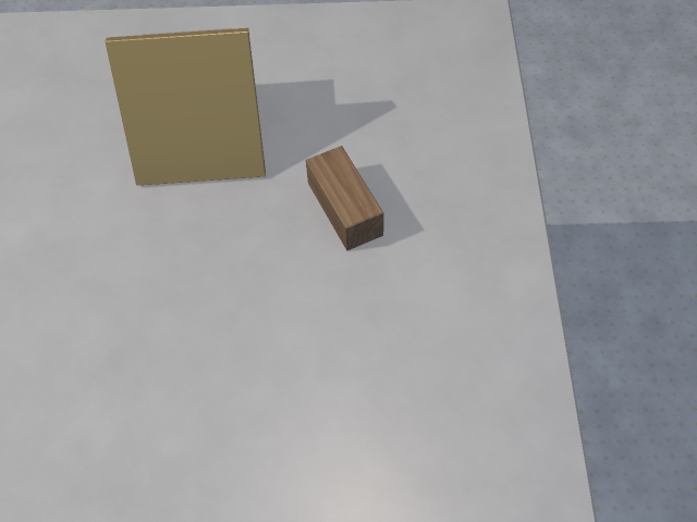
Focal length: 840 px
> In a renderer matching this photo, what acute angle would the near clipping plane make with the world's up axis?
58°
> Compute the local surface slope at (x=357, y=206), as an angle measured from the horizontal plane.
0°
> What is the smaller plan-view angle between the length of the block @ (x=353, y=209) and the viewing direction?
23°
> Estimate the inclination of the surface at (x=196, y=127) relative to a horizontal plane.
65°
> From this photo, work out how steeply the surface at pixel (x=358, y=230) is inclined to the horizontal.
89°
